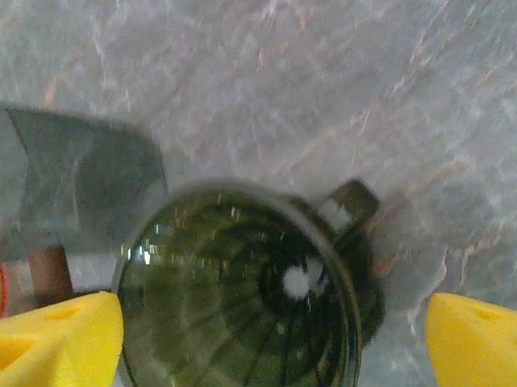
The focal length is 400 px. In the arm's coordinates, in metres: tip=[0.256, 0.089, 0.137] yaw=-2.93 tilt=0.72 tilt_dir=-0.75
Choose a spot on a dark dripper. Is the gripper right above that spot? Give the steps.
Dark dripper: at (233, 299)
Spot straight below the gripper: (329, 285)
Error right in the image ≈ -0.068 m
Error up in the image ≈ -0.020 m
Image right, in the arm's axes = (cos(yaw), sin(yaw)) = (cos(-2.93), sin(-2.93)) = (-0.978, -0.210)
Image up, in the arm's axes = (-sin(yaw), cos(yaw)) = (0.210, -0.978)
Move = error right × image right + error up × image up = -0.068 × (-0.978, -0.210) + (-0.020) × (0.210, -0.978) = (0.062, 0.034) m
New position = tip + move = (0.256, 0.089) + (0.062, 0.034) = (0.318, 0.123) m
Distance to move = √(0.062² + 0.034²) = 0.071 m
Lined up (within 0.02 m)? 0.071 ≥ 0.02, so no
